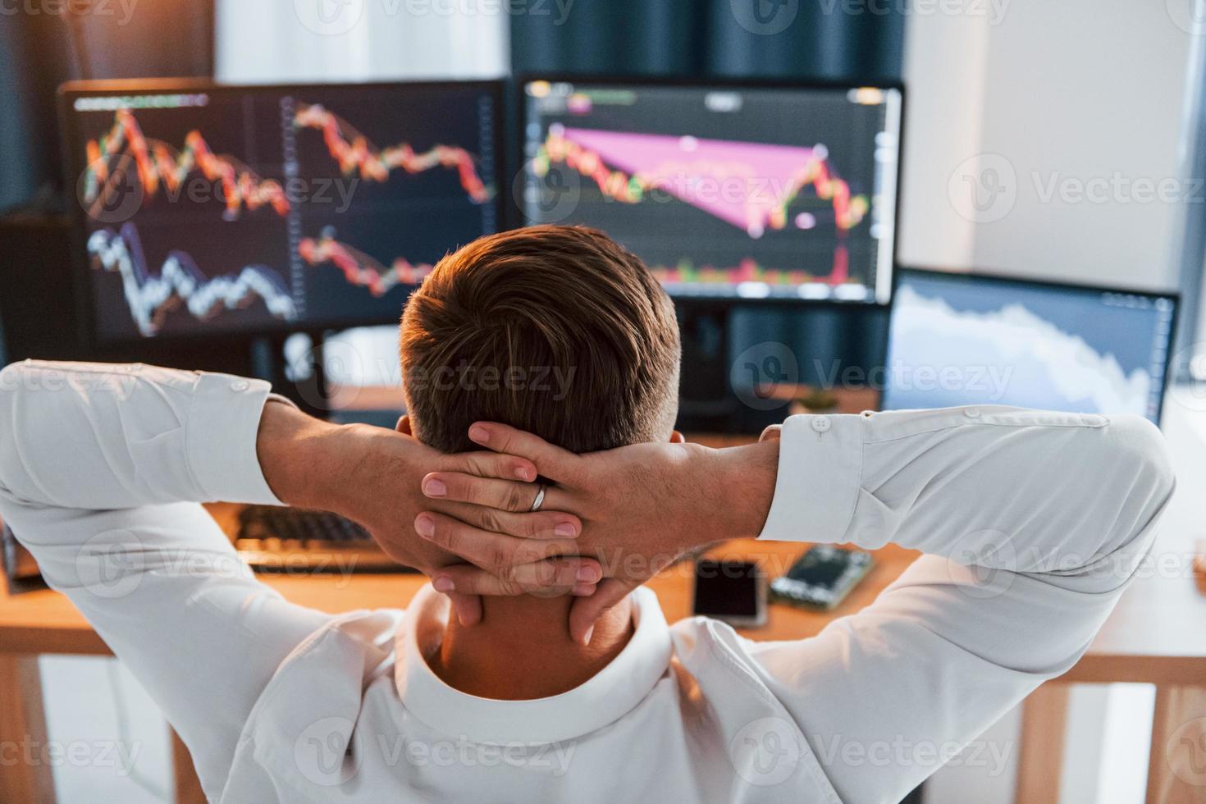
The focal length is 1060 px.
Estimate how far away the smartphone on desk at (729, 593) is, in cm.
133.8
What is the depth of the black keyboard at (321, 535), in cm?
143.3
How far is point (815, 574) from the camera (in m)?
1.36
